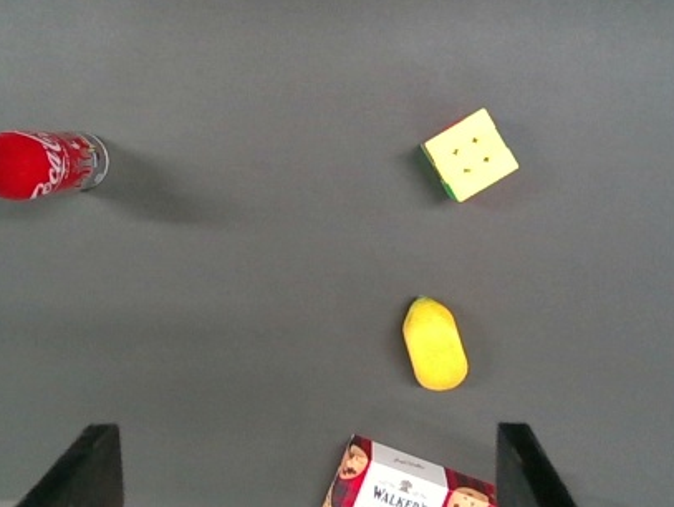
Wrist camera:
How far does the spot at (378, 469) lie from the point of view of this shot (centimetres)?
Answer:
Looks like 57.8 cm.
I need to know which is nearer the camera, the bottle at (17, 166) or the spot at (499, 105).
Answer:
The bottle at (17, 166) is closest.
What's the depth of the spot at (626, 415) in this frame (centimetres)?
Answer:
The camera is 60.2 cm from the spot at (626, 415).
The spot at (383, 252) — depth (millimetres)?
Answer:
Roughly 583 mm from the viewpoint.
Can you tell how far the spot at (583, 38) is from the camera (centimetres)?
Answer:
About 54.5 cm from the camera.
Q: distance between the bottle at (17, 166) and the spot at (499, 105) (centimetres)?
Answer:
Best guess: 39.1 cm.
